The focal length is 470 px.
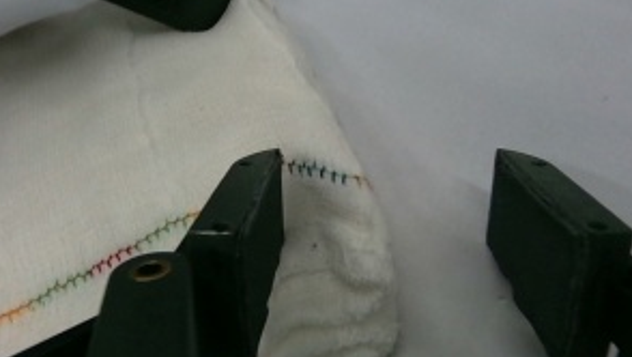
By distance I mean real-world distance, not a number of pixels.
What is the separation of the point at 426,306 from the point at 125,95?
4.31 inches

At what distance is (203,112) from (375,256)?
56 mm

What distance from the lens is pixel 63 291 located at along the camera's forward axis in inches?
4.21

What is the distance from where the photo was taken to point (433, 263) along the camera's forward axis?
0.11 metres

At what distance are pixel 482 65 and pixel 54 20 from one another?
15.4 cm

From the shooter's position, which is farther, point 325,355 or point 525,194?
point 325,355

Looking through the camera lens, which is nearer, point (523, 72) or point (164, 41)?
point (523, 72)

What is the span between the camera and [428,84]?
0.13m

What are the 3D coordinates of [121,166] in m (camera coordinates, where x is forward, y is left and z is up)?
(0.123, 0.049, 0.003)

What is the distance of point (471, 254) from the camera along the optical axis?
0.356 ft

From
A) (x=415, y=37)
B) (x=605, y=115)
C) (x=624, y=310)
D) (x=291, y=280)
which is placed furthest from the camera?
(x=415, y=37)

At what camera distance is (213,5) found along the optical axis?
0.15m

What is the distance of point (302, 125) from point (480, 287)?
5.4 centimetres

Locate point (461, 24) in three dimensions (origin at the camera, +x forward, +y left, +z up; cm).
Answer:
(14.2, -4.6, 4.8)

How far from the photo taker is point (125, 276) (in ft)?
0.21

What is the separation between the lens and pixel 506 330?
99 millimetres

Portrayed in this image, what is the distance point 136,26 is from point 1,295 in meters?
0.09

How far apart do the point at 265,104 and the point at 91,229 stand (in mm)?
50

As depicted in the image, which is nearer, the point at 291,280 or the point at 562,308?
the point at 562,308

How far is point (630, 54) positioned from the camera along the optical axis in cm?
12.1

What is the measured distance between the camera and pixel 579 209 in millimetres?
69

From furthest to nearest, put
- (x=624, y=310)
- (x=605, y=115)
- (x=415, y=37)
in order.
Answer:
(x=415, y=37), (x=605, y=115), (x=624, y=310)

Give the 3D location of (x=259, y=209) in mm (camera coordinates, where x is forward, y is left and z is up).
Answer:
(76, 9, -5)
